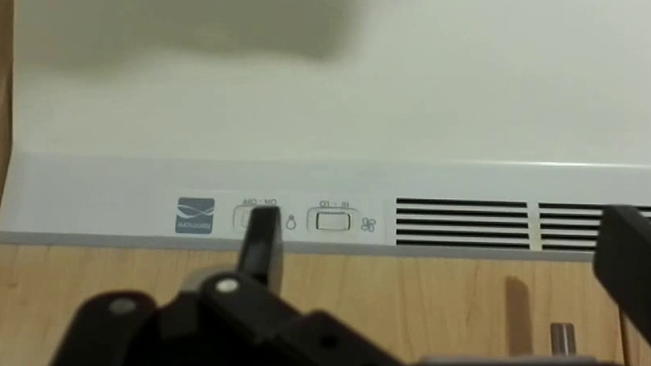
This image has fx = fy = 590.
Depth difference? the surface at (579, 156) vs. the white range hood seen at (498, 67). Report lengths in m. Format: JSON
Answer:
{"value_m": 0.051}
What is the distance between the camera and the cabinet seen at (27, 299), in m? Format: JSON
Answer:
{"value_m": 0.345}
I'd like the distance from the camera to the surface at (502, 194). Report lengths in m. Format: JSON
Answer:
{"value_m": 0.368}
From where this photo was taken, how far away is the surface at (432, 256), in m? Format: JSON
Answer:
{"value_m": 0.360}
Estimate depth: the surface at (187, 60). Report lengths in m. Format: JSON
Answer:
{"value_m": 0.318}
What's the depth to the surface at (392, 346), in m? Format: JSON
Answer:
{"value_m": 0.333}
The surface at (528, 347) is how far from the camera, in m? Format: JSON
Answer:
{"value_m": 0.332}
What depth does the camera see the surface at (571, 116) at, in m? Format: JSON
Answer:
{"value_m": 0.341}
